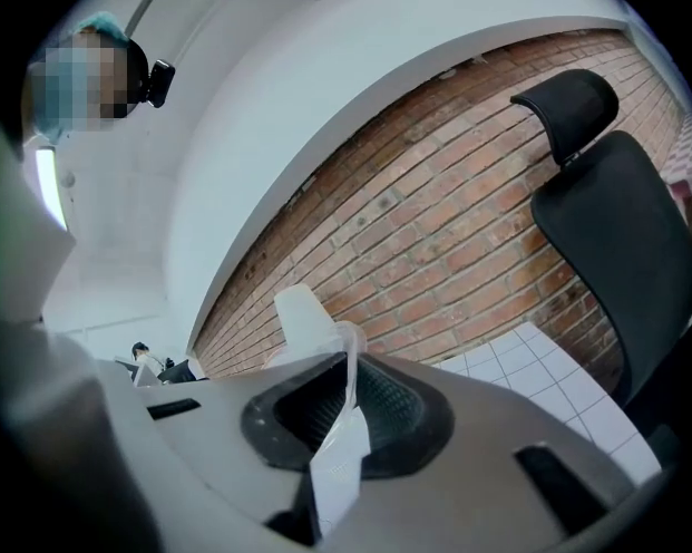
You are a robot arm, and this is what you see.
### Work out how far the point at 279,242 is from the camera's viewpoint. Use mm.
About 660 millimetres

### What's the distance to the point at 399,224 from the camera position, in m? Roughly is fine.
About 0.43 metres

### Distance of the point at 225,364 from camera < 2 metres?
Yes

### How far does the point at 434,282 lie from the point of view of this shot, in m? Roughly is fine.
About 0.40 metres

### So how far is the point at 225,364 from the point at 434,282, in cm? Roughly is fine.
About 166 centimetres

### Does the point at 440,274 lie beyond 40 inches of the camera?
No

